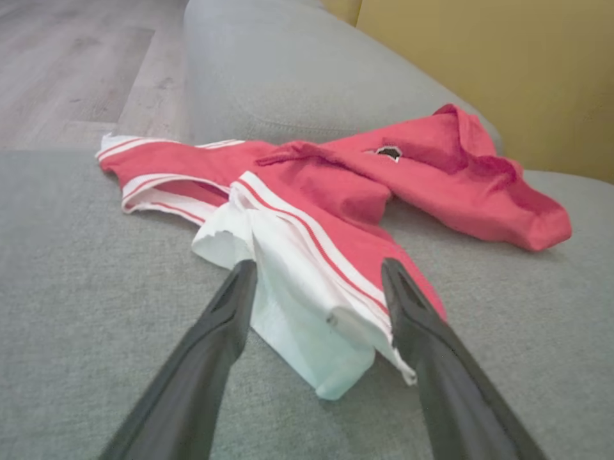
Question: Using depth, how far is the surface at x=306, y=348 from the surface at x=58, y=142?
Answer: 99.7cm

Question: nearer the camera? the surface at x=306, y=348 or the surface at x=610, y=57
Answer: The surface at x=306, y=348

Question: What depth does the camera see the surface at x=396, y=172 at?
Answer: 22.9cm

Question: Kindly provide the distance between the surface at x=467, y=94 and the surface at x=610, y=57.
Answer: 29.6cm

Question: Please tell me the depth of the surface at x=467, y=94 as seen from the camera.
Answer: 75.4cm

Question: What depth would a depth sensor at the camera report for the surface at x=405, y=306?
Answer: 8.2cm

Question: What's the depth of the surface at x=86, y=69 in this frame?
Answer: 120.2cm

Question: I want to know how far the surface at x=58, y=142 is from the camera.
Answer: 82.9cm

